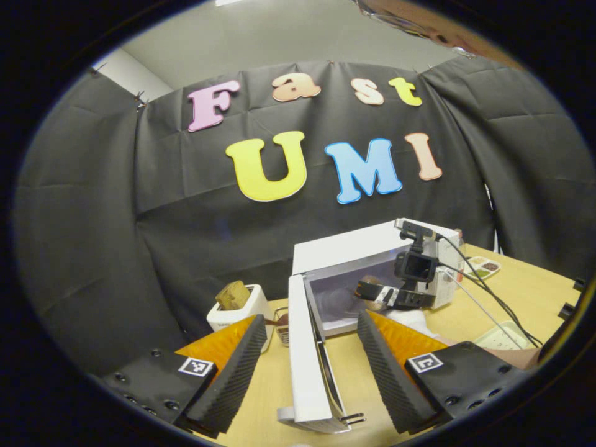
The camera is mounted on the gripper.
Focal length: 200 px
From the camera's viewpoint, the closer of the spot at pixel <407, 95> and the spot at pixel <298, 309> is the spot at pixel <298, 309>.
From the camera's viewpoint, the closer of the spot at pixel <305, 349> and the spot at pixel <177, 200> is the spot at pixel <305, 349>.
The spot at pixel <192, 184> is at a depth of 30 inches.
